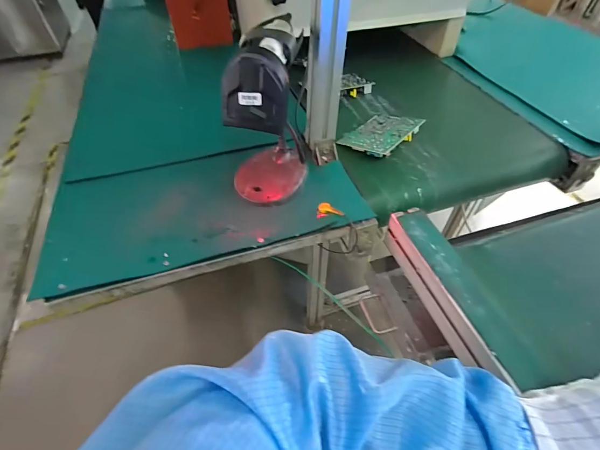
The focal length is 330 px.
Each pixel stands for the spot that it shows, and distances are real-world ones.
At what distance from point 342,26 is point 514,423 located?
1.525ft

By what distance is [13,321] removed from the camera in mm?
1184

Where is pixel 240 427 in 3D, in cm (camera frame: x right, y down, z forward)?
(-3.6, 12.3, 19.8)

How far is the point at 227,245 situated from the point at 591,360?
42.3cm

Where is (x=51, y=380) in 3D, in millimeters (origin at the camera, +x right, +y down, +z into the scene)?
(-831, 520, 1095)

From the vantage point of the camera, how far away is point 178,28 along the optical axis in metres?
0.86

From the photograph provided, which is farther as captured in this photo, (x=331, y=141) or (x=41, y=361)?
(x=41, y=361)

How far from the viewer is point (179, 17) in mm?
837

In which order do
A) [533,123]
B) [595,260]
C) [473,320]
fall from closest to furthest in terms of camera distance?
[473,320] → [595,260] → [533,123]

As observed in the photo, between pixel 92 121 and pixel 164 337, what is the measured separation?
41.33 inches

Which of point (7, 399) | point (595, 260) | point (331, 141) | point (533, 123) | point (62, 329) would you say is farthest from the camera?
point (62, 329)

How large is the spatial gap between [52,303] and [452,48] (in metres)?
0.95

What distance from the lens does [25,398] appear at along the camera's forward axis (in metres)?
1.03

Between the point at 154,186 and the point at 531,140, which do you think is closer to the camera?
the point at 154,186

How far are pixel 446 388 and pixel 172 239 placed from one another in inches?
14.27

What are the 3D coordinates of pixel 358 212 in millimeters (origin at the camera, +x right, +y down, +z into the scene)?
(84, -17, 470)

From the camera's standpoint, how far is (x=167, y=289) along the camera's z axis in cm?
138.5

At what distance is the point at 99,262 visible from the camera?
1.450ft

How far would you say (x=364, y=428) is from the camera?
0.779 feet

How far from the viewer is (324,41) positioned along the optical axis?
0.44 meters

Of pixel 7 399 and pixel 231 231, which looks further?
pixel 7 399

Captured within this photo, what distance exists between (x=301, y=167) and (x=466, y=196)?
0.29 metres

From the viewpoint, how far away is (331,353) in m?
0.27
